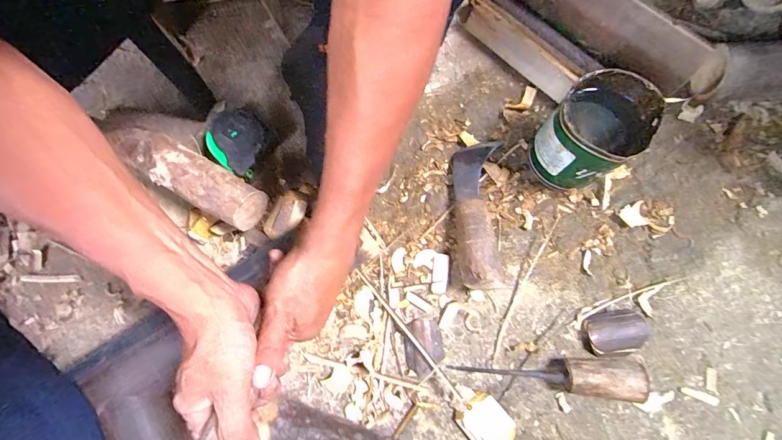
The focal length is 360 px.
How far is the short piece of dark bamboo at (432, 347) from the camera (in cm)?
44.1
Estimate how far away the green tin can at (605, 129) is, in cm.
43.5
